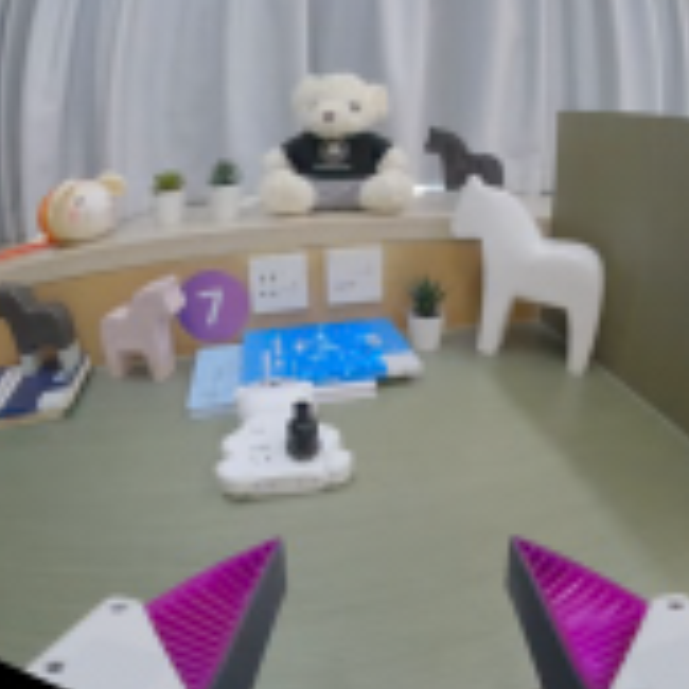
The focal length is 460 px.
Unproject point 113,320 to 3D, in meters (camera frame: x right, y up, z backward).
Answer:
(-0.337, 0.037, -0.617)

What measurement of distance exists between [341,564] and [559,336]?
0.577 meters

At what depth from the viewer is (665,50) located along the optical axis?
0.900m

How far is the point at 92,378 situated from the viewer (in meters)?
0.667

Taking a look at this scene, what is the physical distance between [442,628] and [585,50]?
141.6cm

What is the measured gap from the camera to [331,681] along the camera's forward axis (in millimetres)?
258

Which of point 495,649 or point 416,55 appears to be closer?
point 495,649

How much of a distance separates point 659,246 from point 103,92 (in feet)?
3.547

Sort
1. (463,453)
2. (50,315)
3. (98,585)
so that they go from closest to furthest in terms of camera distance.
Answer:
(98,585) → (463,453) → (50,315)

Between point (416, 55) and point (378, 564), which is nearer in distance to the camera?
point (378, 564)

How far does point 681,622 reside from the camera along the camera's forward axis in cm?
7.1

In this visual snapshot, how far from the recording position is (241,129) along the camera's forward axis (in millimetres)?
935

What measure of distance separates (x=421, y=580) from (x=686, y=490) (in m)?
0.312

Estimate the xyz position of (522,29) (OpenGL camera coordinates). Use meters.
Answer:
(0.455, 0.870, -0.974)

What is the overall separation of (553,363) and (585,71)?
965 mm

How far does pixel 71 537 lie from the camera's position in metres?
0.370

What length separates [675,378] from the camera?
0.478 metres

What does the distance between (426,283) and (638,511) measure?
447mm

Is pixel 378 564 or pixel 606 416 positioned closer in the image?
pixel 378 564

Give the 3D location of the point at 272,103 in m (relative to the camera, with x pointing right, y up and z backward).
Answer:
(-0.171, 0.542, -0.938)

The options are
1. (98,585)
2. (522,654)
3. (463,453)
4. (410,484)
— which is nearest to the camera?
(522,654)

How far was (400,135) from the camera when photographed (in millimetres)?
984

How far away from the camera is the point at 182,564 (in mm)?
355
